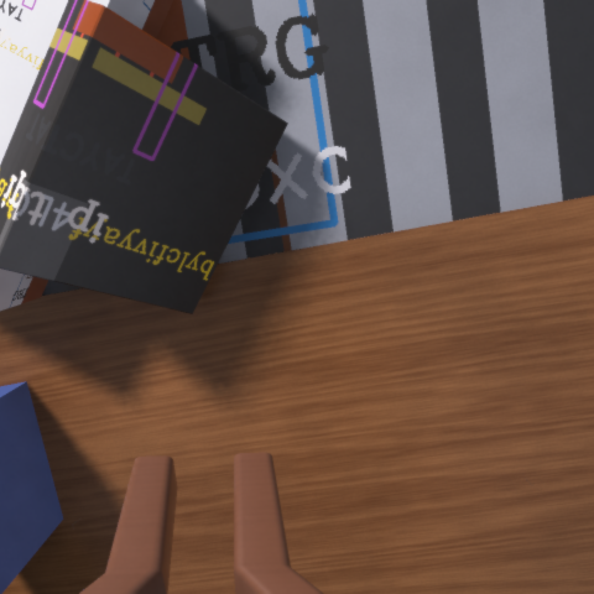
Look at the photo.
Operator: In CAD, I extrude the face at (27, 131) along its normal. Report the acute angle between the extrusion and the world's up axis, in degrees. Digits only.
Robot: 41
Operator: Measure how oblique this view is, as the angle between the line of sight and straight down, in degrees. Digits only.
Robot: 9
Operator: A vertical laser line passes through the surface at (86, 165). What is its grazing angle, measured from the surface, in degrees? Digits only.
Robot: 41
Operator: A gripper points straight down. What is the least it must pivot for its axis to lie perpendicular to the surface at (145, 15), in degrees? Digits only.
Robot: 90
